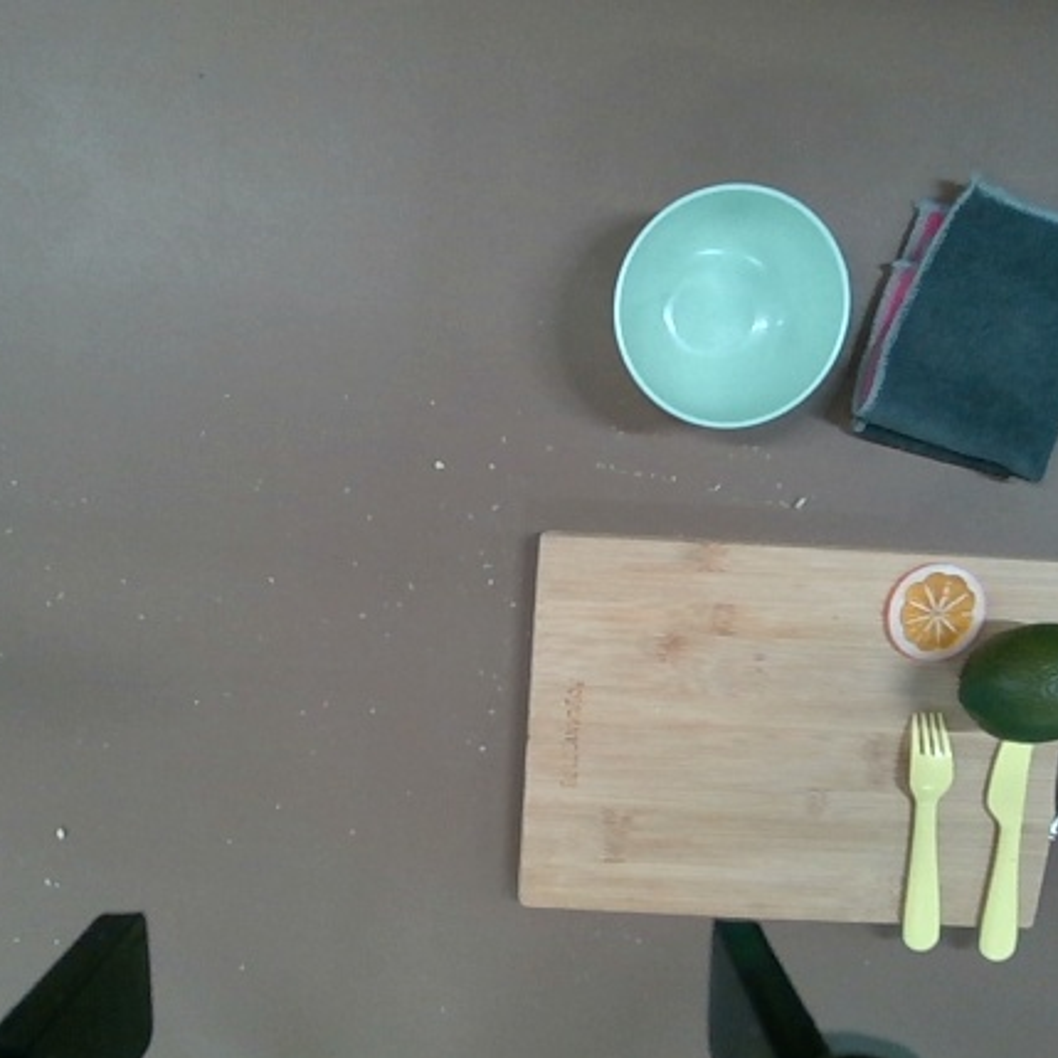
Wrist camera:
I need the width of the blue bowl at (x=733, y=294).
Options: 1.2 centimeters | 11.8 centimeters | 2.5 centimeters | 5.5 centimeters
11.8 centimeters
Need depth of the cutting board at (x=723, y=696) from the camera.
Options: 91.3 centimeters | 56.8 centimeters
56.8 centimeters
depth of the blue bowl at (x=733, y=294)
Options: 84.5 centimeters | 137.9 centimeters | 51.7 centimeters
51.7 centimeters
